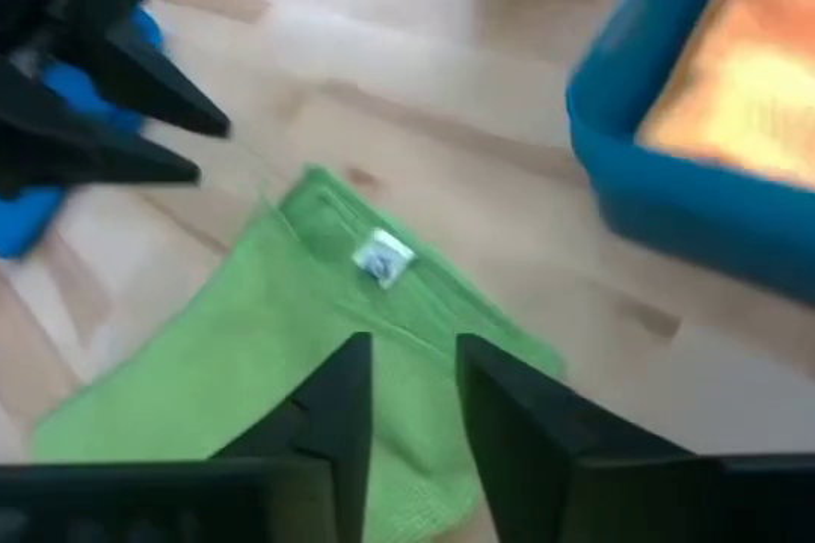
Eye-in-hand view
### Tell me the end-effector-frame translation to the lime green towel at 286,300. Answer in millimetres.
55 millimeters to the left; 39 millimeters down; 117 millimeters forward.

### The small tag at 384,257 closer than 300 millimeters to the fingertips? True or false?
True.

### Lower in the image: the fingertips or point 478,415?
Point 478,415.

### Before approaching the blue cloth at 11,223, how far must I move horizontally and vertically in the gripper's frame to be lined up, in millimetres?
262 millimeters to the left; 31 millimeters down.

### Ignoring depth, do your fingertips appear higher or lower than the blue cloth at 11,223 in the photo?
Lower.

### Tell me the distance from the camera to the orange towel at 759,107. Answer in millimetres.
151 millimeters.

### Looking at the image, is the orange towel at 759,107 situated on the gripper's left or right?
Right.

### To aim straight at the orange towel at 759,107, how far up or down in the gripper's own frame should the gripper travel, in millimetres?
50 millimeters up.

